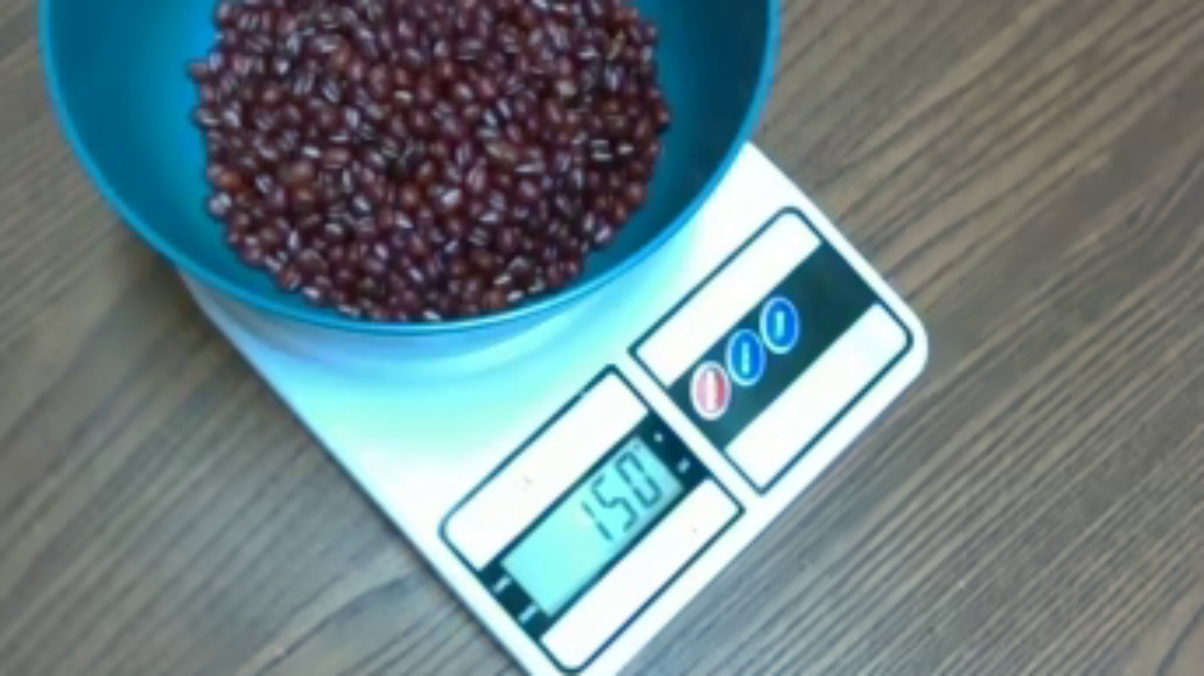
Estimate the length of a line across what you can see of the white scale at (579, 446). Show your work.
Real size ≈ 15.0 cm
Edges: (379, 505), (760, 155)
Size in pixels = sqrt((760 - 379)^2 + (505 - 155)^2) = 517 px
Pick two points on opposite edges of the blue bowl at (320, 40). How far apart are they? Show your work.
Real size ≈ 16.3 cm
Edges: (43, 40), (775, 40)
Size in pixels = 775 - 43 = 732 px
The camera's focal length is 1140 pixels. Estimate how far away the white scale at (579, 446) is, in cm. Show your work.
Depth = focal length * real size / size in pixels = 1140 * 15.0 / 517 = 33.1 cm
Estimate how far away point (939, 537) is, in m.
0.331
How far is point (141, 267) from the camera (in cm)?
34.3
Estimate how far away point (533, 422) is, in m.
0.312
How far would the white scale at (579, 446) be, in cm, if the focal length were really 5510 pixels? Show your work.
Depth = focal length * real size / size in pixels = 5510 * 15.0 / 517 = 159.9 cm
